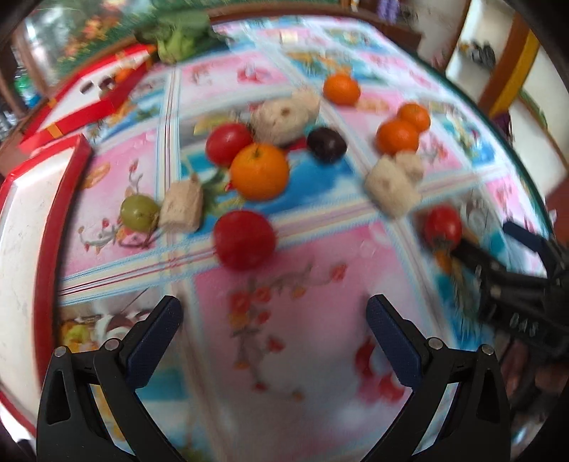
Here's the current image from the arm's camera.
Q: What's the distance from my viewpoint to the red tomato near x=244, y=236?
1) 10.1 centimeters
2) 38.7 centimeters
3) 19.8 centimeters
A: 1
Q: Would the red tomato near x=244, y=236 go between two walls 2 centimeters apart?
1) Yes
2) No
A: 2
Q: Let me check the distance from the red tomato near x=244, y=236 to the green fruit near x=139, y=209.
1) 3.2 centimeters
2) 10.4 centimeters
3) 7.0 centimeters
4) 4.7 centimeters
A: 3
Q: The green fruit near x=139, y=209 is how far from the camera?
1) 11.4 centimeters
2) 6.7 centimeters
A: 1
